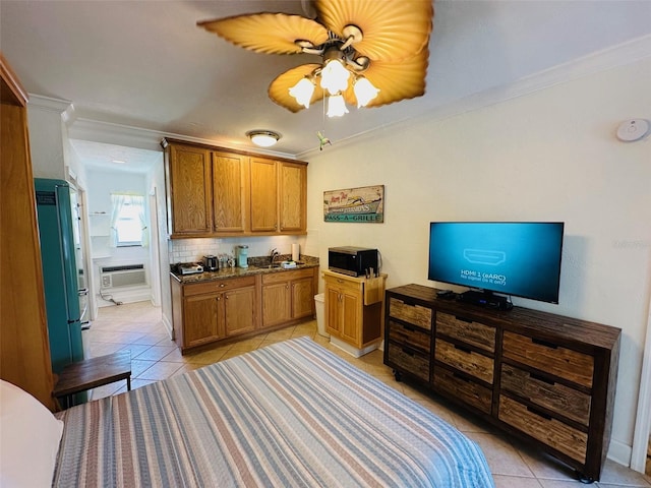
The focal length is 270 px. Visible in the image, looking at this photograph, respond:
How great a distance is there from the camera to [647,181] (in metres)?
1.59

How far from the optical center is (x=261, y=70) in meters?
1.79

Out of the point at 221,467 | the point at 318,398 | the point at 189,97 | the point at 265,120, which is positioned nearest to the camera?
the point at 221,467

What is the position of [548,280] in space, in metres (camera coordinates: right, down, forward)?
(1.49, 0.24, 1.82)

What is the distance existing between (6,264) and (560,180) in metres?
3.29

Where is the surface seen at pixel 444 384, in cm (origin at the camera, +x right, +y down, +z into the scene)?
(96, 114, 219)

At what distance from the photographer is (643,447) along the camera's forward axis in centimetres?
166

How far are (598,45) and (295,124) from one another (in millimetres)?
2271

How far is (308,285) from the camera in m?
4.09

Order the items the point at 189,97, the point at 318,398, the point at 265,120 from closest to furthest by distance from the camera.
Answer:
the point at 318,398
the point at 189,97
the point at 265,120

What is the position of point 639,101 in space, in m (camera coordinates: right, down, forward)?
(1.87, -0.85, 1.61)

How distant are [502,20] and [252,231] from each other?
3.20 metres

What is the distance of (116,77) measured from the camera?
1885 millimetres

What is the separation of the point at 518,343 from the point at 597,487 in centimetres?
85

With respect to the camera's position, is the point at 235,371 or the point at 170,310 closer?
the point at 235,371

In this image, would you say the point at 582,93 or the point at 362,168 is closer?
the point at 582,93

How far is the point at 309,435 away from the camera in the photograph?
116cm

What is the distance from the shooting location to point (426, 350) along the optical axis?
7.55ft

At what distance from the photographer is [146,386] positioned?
4.90 feet

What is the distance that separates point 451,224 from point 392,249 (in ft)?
2.77

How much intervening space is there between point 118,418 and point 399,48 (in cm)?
206

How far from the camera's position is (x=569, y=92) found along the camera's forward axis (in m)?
1.84
